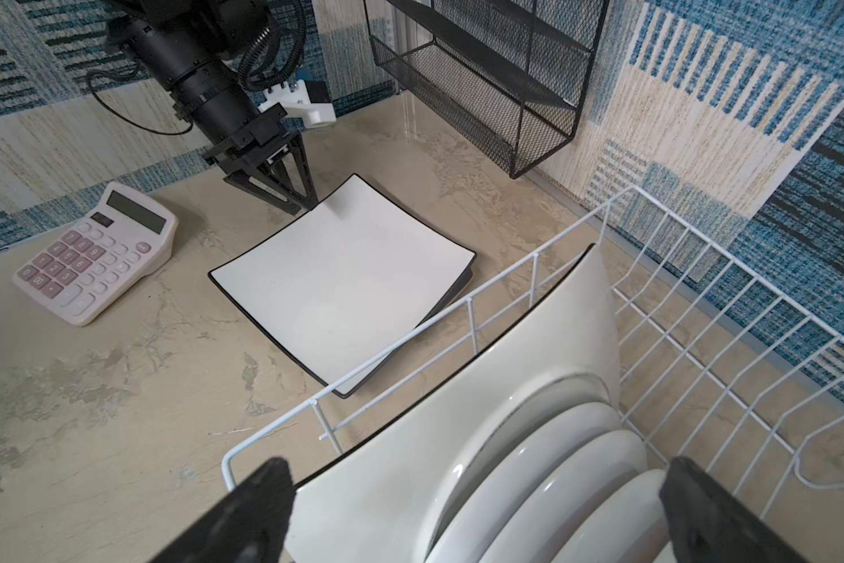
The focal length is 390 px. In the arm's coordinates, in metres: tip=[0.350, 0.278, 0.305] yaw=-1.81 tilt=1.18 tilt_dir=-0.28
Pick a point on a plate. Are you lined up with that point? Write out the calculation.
Plate: pixel (585, 420)
Going straight down, the gripper lands at: (455, 548)
Gap right in the image ≈ 0.075 m
Gap up in the image ≈ 0.057 m
Image right, in the arm's axes = (cos(yaw), sin(yaw)) = (cos(-1.81), sin(-1.81)) = (-0.237, -0.972)
Image up, in the arm's axes = (-sin(yaw), cos(yaw)) = (0.972, -0.237)
Move = gap right · image right + gap up · image up = 0.075 · (-0.237, -0.972) + 0.057 · (0.972, -0.237) = (0.038, -0.086) m
New position = tip + move = (0.350, 0.278) + (0.038, -0.086) = (0.388, 0.192) m
Distance to move = √(0.038² + (-0.086)²) = 0.094 m
Lined up (within 0.02 m)? 0.094 ≥ 0.02, so no
